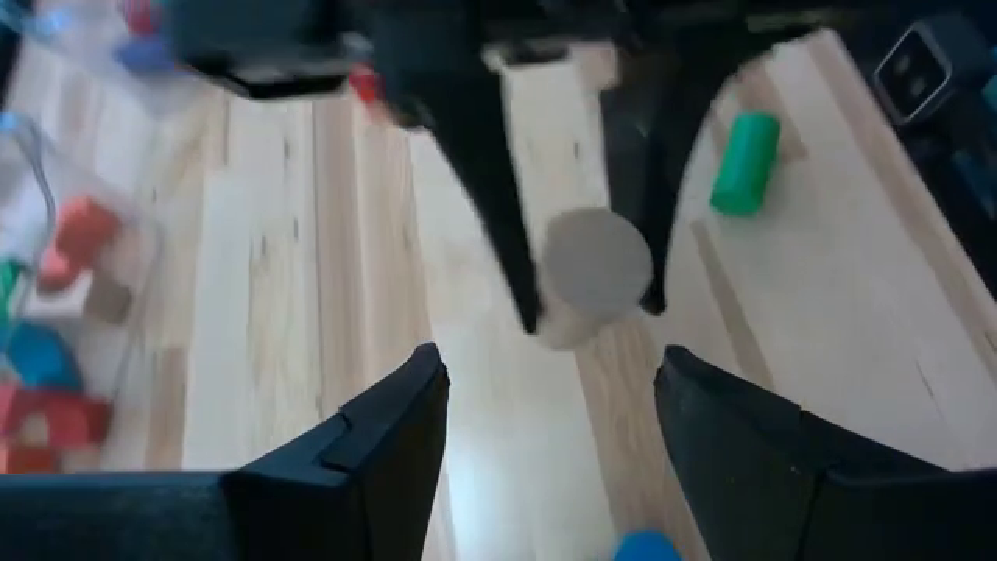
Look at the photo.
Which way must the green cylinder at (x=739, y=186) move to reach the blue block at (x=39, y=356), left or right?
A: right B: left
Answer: B
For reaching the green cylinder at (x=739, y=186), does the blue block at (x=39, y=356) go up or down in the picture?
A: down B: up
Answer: B
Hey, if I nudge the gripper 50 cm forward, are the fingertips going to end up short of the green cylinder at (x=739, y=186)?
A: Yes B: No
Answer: B
